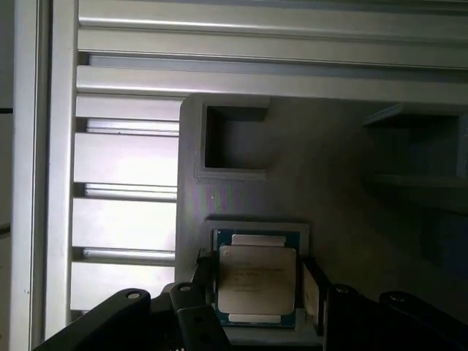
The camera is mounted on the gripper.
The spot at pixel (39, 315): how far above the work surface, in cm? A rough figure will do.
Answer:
0 centimeters
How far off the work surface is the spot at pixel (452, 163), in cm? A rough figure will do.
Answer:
4 centimeters
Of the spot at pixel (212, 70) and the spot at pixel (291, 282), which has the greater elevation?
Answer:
The spot at pixel (291, 282)
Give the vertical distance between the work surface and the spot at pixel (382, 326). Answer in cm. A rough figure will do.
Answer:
8 centimeters
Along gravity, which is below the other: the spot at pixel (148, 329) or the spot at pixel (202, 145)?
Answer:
The spot at pixel (202, 145)
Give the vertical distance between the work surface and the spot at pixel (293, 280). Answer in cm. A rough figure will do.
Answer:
2 centimeters
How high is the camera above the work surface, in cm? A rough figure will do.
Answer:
18 centimeters
